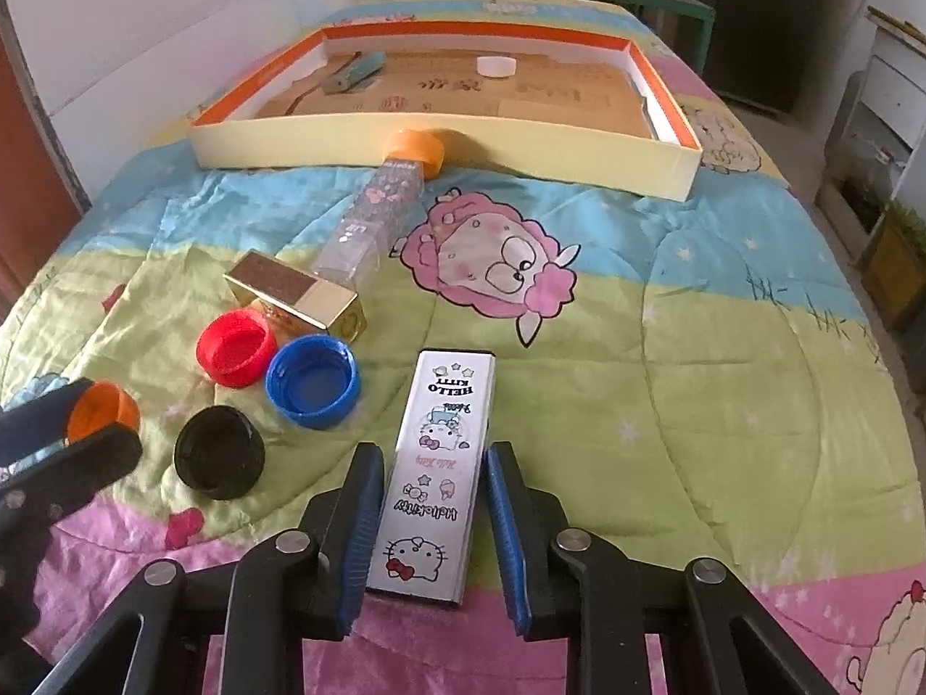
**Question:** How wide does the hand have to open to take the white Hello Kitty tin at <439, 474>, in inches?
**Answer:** 0.9 in.

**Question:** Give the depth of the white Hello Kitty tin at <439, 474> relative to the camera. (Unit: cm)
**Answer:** 11.7 cm.

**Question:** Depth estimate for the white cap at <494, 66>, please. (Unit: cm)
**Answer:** 29.7 cm.

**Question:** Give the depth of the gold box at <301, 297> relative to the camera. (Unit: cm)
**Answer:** 15.5 cm.

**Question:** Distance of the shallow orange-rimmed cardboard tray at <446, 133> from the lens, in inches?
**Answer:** 8.2 in.

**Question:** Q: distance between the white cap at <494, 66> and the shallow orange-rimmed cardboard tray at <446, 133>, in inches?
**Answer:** 5.7 in.

